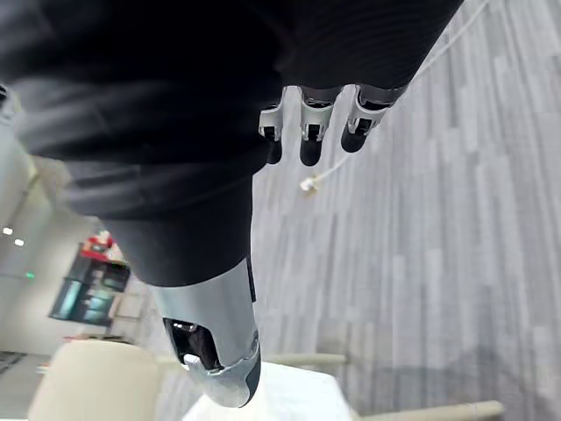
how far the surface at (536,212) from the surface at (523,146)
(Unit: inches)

7.3 inches

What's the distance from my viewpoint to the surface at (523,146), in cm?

66.1 centimetres

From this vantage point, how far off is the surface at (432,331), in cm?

69.4 centimetres

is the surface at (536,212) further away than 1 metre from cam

no

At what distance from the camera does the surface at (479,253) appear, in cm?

66.6 centimetres

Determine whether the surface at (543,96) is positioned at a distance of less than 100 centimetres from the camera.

yes

